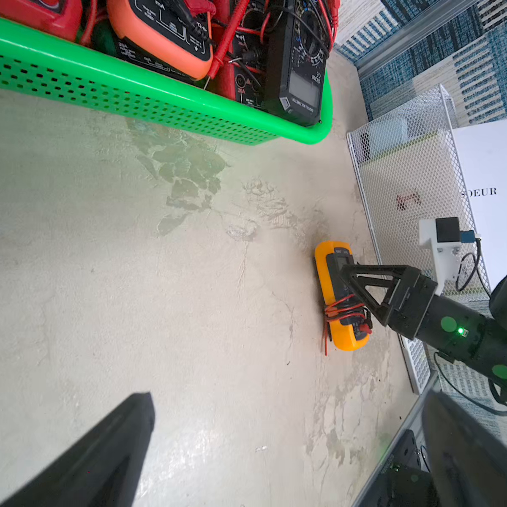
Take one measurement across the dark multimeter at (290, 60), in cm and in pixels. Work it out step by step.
Actual size ~ 5.7 cm
Opposite edges: (267, 57), (325, 65)
Apparent size = sqrt((325 - 267)**2 + (65 - 57)**2) = 59 px
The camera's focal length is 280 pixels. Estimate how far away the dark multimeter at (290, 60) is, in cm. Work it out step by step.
Distance = focal length * actual size / apparent size = 280 * 5.7 / 59 = 27.1 cm
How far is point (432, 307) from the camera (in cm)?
32.0
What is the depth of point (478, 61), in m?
0.567
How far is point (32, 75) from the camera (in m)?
0.177
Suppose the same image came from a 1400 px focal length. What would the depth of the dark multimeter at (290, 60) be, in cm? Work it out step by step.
Distance = focal length * actual size / apparent size = 1400 * 5.7 / 59 = 135.3 cm
